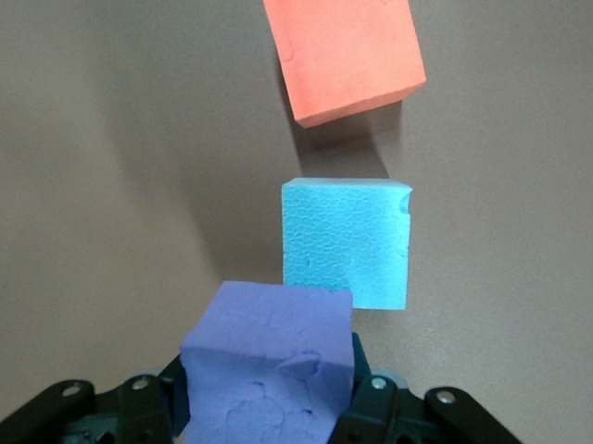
I want the one farther from the camera, the point at (533, 207) or the purple block. Answer: point at (533, 207)
Q: distance between the point at (551, 34) and the point at (75, 278)? [metres] Answer: 0.334
Say whether the point at (422, 320) is located less than 0.58 m from the camera that shot this. (yes/no) Answer: yes
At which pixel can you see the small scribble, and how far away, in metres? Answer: not visible
